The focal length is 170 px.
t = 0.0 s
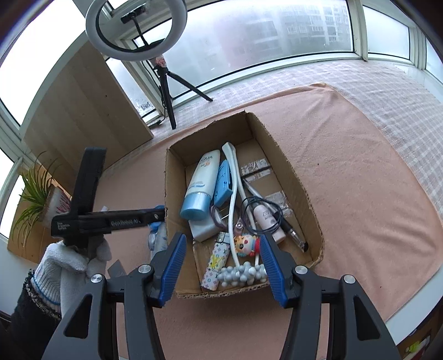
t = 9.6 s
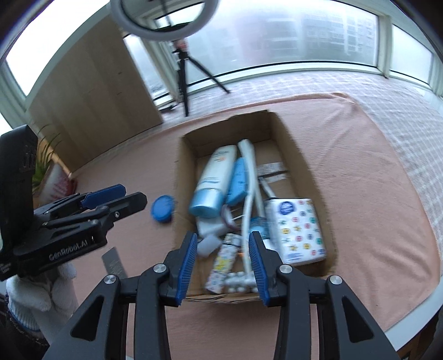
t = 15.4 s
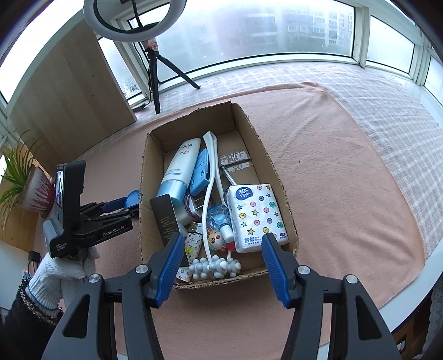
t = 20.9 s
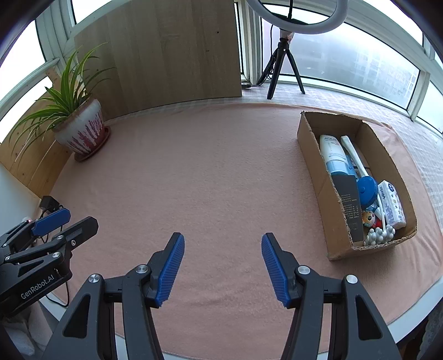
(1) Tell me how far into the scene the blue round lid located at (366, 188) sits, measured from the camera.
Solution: ~18.7 centimeters
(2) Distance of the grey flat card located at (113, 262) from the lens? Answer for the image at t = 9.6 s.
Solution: ~27.2 centimeters
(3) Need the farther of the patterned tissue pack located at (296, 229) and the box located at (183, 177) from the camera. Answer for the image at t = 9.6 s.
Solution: the box
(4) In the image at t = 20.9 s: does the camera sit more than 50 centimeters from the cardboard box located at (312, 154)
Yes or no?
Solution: no
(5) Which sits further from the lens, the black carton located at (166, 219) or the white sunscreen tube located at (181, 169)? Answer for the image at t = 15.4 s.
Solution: the white sunscreen tube
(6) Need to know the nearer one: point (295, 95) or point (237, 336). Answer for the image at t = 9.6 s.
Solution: point (237, 336)
